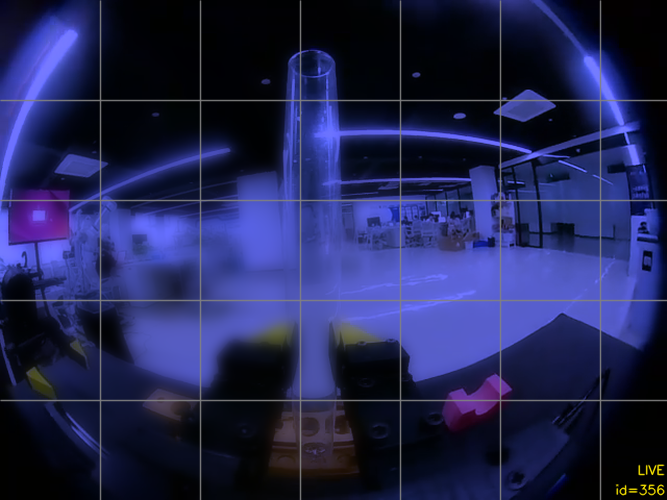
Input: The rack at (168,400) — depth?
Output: Approx. 0.13 meters.
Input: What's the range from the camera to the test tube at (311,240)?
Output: Approx. 0.08 meters.
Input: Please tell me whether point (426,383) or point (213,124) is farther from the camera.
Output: Point (213,124).
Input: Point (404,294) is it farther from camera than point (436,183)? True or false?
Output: False.
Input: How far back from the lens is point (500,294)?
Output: Approx. 2.11 meters.
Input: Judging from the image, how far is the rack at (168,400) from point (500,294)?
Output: Approx. 3.24 meters.
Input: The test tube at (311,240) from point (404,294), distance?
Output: Approx. 3.02 meters.
